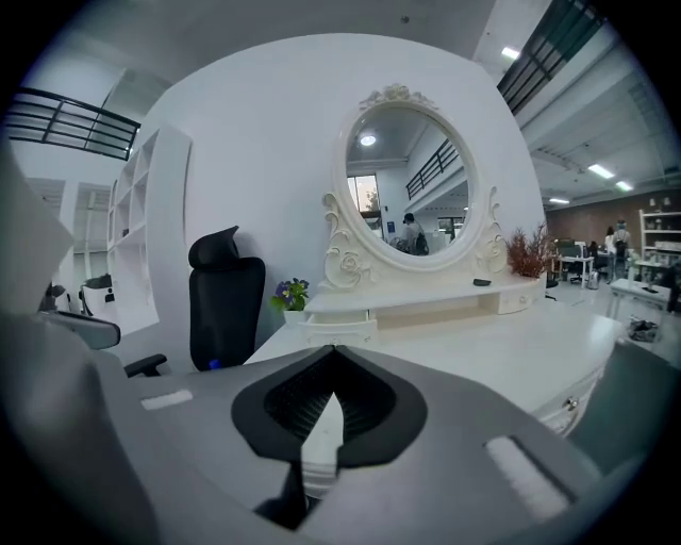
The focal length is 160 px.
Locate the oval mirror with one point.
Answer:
(410, 193)

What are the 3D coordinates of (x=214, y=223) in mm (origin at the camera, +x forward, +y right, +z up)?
(677, -635, 237)

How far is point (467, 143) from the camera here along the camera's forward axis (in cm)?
39.4

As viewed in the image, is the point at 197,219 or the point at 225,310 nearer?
the point at 225,310

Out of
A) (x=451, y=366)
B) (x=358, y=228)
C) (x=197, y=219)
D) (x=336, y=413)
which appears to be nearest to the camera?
(x=336, y=413)

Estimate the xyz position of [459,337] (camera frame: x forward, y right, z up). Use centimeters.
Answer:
(31.7, 28.6, -16.4)

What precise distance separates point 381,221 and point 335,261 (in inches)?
8.25

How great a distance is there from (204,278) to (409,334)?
0.838 meters

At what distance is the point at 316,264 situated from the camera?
23.81 inches

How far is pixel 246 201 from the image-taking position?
633 millimetres

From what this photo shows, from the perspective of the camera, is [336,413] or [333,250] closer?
[336,413]

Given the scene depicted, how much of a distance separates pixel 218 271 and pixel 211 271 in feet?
0.186

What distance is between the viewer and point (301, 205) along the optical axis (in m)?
0.591

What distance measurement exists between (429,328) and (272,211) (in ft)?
2.279

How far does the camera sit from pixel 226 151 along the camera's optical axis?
2.062 feet

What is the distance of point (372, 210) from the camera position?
527mm

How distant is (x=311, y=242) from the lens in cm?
60.0

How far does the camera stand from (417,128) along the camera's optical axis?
47.4 centimetres
